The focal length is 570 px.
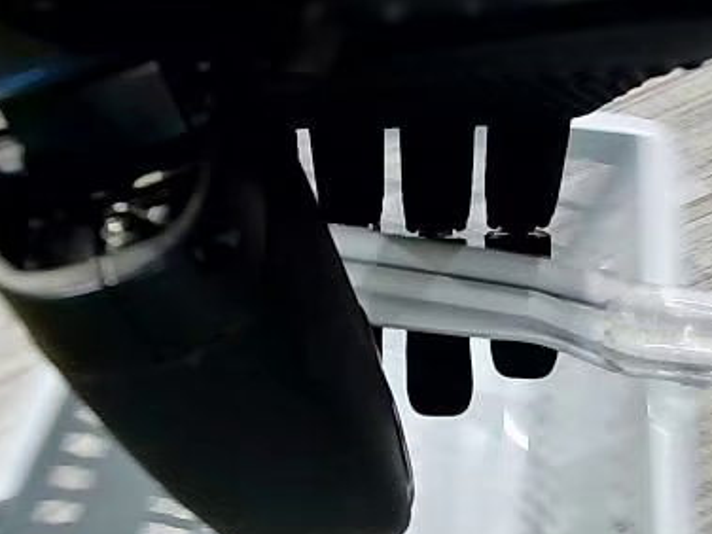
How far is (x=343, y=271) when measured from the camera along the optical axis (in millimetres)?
71

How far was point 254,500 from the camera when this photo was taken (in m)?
0.073

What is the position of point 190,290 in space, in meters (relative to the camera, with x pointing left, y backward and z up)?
(0.016, -0.055, -0.002)

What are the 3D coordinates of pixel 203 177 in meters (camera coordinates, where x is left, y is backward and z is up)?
(0.015, -0.057, 0.009)

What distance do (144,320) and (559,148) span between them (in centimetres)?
7.7

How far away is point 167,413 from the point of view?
63mm

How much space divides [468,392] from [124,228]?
0.099 meters

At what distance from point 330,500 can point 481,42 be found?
2.30 inches

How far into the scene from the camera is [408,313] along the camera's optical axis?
0.318 feet

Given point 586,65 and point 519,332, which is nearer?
point 586,65

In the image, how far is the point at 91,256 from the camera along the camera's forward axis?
2.20 inches

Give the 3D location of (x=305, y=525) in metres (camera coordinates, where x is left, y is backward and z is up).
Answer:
(0.007, -0.078, -0.036)

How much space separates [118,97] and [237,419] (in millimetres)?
35

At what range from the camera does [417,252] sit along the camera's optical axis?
0.100 metres

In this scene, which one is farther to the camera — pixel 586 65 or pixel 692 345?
pixel 692 345

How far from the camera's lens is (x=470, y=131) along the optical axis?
3.76 inches

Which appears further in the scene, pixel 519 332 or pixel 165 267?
pixel 519 332

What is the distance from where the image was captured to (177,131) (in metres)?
0.059

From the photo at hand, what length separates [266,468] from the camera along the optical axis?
70 mm
